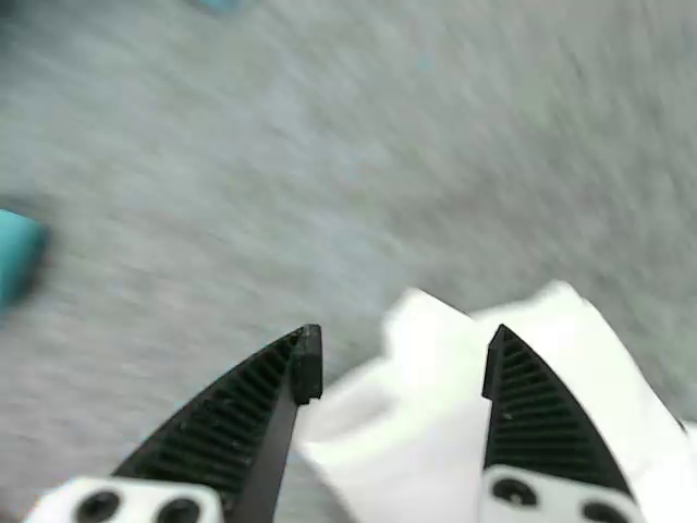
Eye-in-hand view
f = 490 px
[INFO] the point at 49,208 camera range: 7 in.
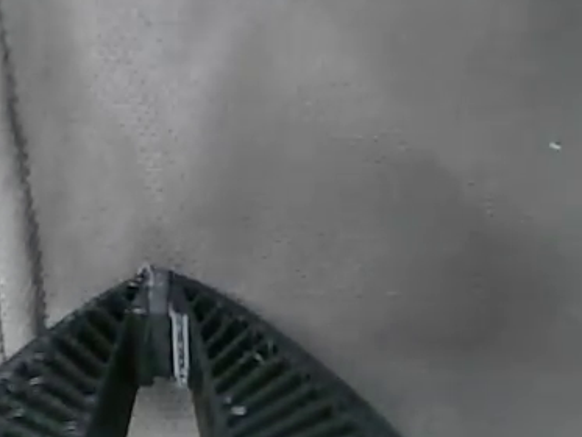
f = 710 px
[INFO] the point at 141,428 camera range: 6 in.
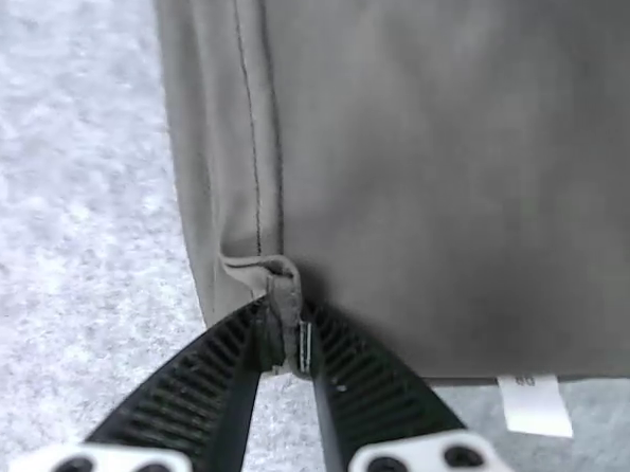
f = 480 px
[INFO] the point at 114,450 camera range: 3 in.
